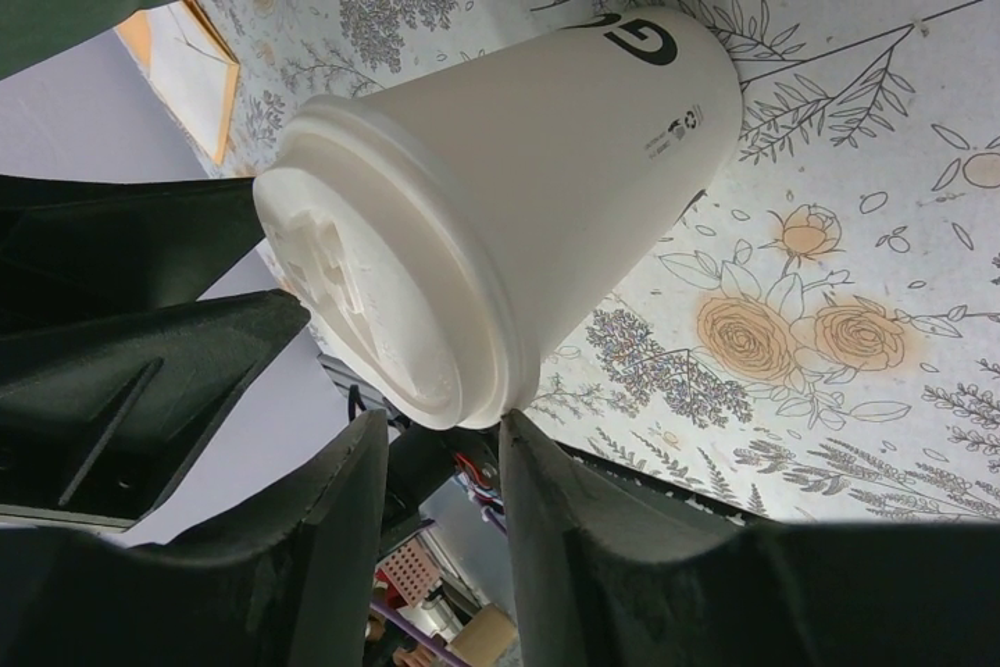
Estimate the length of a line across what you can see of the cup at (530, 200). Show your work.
Real span ~ 7.1 cm
Edges: (394, 87), (623, 277)
Span in pixels = sqrt((623 - 394)**2 + (277 - 87)**2) = 298 px
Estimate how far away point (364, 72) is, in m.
0.317
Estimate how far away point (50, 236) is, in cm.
16.0
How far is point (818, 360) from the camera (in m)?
0.209
